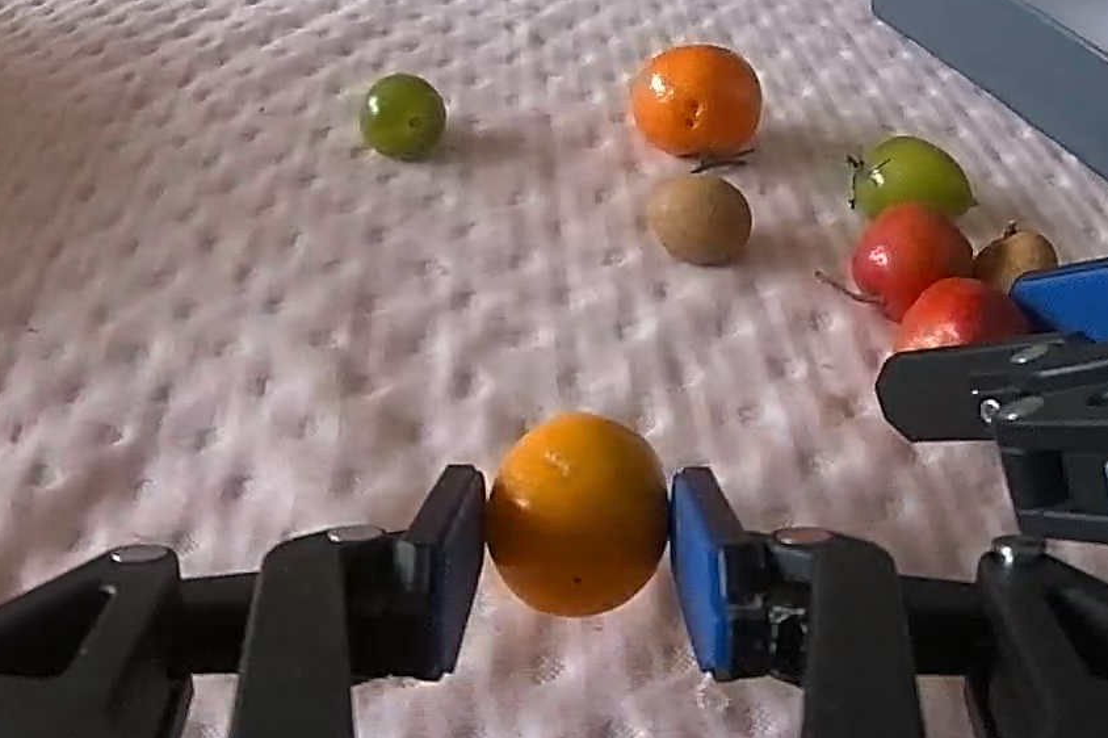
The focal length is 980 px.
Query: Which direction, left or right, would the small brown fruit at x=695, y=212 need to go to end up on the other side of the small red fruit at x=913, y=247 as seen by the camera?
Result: right
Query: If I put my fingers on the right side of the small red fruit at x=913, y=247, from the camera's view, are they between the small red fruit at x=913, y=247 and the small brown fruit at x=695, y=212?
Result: no
